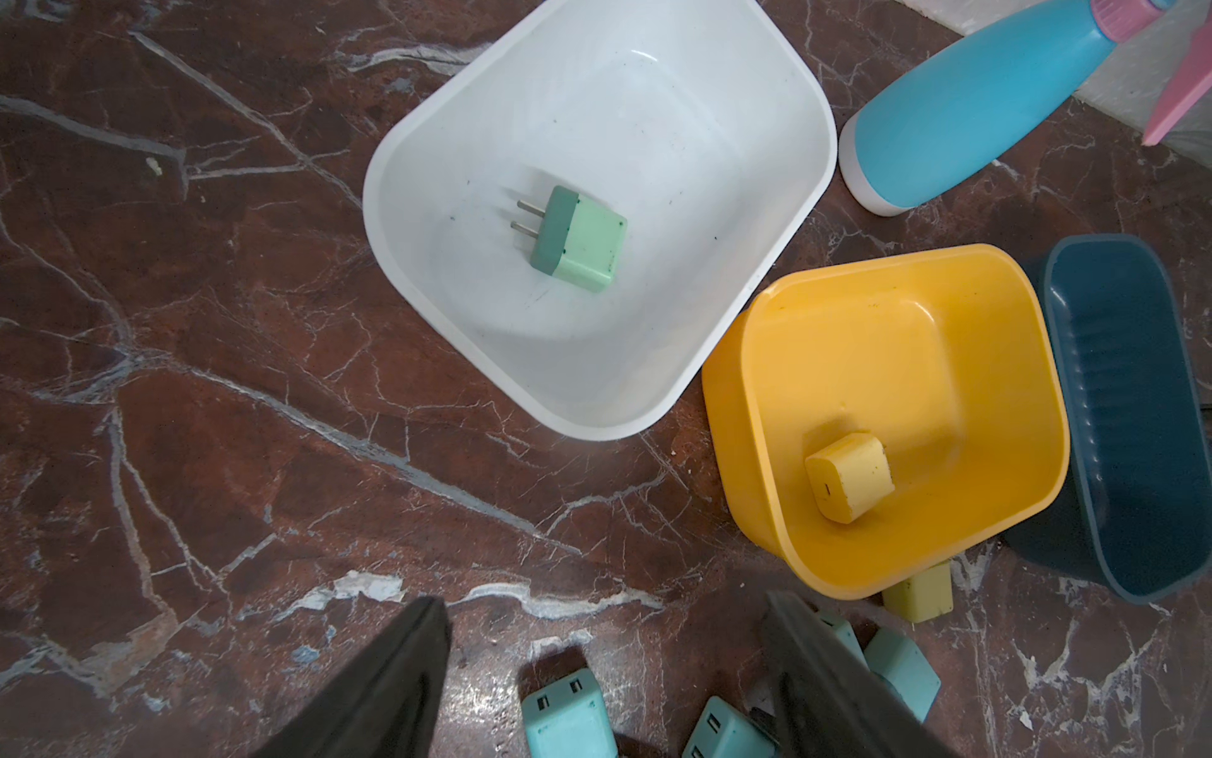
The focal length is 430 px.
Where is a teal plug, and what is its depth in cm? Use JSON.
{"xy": [582, 230], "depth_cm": 23.2}
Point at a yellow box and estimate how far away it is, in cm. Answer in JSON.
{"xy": [919, 598], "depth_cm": 28.2}
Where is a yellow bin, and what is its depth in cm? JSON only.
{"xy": [903, 348], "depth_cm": 33.0}
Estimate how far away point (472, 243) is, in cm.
24.0
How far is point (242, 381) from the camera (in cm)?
20.3
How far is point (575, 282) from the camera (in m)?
0.24
